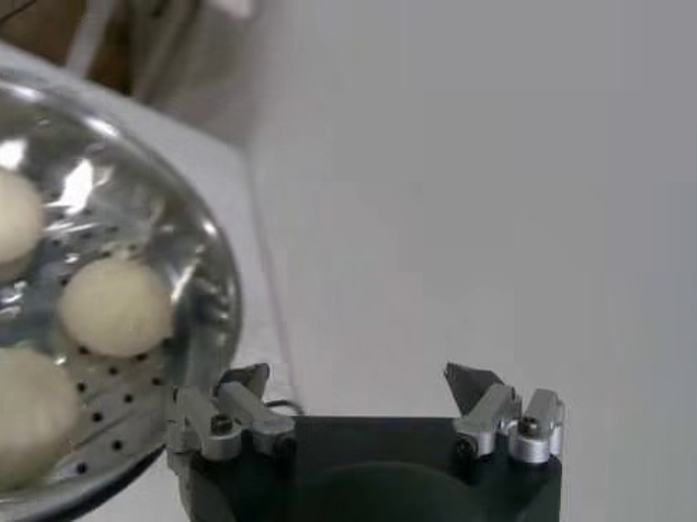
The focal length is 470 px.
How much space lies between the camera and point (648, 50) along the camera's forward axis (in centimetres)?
38.3

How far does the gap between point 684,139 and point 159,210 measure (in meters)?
0.415

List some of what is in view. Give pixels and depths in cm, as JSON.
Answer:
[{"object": "tray", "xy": [183, 278], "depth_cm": 37.8}]

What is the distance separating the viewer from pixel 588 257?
14.81 inches

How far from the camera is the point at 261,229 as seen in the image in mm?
795

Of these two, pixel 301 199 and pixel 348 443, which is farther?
pixel 301 199

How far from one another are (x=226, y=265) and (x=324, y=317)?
275mm

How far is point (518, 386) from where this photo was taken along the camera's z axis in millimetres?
390

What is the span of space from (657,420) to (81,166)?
18.84 inches

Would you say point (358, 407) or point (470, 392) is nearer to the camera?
point (470, 392)

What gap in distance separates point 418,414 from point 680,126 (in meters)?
0.328

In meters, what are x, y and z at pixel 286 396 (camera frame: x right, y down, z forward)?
(-0.081, 0.175, 0.598)

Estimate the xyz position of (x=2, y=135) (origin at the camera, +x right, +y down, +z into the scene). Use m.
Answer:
(-0.271, -0.098, 0.354)

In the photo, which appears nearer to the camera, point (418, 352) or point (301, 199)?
point (418, 352)

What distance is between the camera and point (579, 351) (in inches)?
14.26

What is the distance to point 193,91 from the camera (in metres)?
1.282

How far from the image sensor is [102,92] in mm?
749

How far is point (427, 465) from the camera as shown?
0.140 meters
